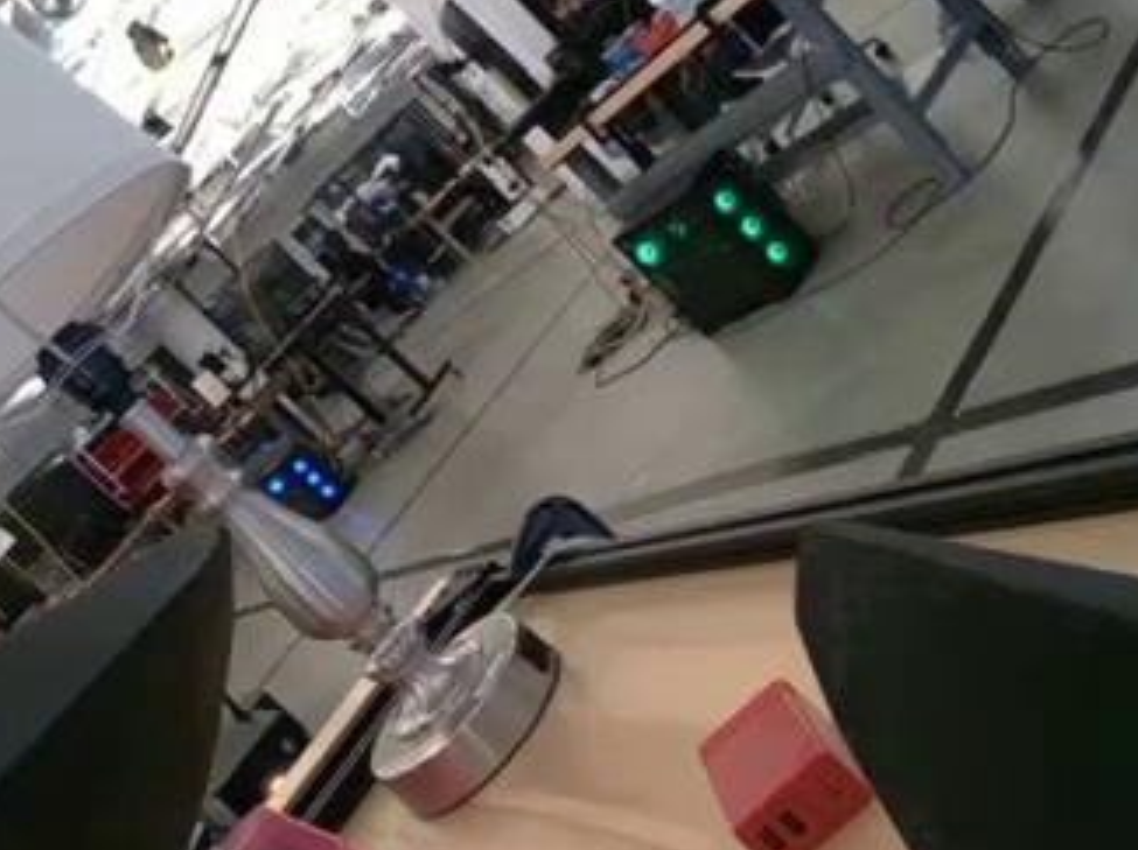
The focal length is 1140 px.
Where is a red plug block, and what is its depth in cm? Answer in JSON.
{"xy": [782, 774], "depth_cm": 39.3}
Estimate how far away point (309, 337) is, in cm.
509.1
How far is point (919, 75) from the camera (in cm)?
357.3
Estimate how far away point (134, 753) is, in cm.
7.9
